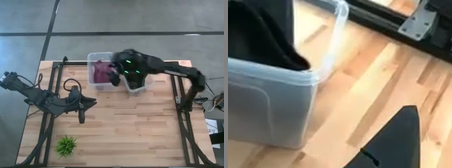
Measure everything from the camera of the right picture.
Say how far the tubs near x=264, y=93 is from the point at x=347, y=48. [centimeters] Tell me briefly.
About 28.2 centimeters.

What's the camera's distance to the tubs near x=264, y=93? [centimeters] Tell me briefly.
Close to 46.9 centimeters.

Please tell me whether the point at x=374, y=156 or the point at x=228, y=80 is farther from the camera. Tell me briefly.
Farther: the point at x=228, y=80

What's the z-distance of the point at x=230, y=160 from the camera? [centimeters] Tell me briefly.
Estimated at 50.3 centimeters.

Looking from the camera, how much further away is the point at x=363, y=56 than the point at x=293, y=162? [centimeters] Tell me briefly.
About 19.4 centimeters.

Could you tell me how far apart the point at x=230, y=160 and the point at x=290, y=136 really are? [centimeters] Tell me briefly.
7.7 centimeters or so.

